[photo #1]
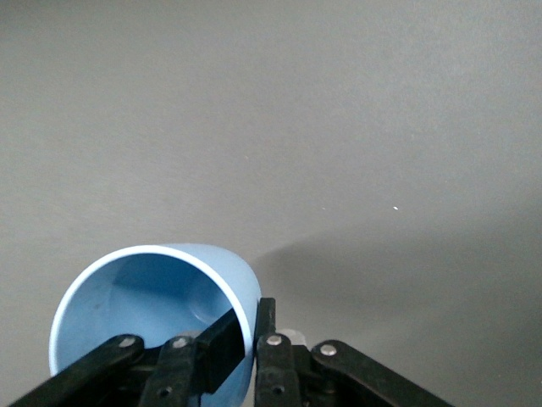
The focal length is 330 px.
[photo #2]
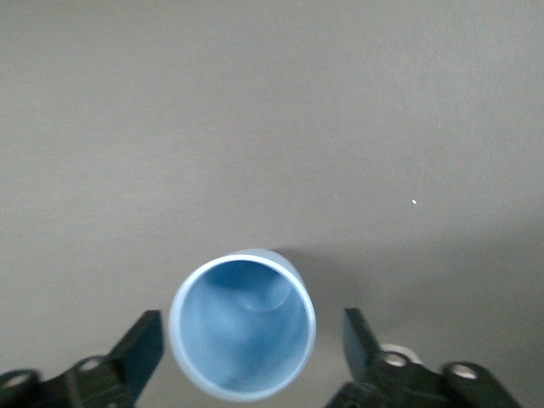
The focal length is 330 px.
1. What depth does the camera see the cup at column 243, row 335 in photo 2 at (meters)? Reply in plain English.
The cup at column 243, row 335 in photo 2 is at a depth of 0.249 m.
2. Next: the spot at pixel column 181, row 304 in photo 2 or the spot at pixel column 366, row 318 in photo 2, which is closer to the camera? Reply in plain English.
The spot at pixel column 181, row 304 in photo 2 and the spot at pixel column 366, row 318 in photo 2 differ in depth, and the closer of them is the spot at pixel column 181, row 304 in photo 2.
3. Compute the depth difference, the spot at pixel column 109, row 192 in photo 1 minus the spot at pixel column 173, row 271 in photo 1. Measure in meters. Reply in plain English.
From the camera, the spot at pixel column 109, row 192 in photo 1 is more distant than the spot at pixel column 173, row 271 in photo 1 by 0.114 m.
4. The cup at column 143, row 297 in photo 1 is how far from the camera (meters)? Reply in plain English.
The distance from the camera to the cup at column 143, row 297 in photo 1 is 0.176 m.
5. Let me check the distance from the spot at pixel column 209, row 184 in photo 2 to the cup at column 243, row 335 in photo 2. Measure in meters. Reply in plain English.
Measured in 3D, the distance from the spot at pixel column 209, row 184 in photo 2 to the cup at column 243, row 335 in photo 2 is 0.129 m.
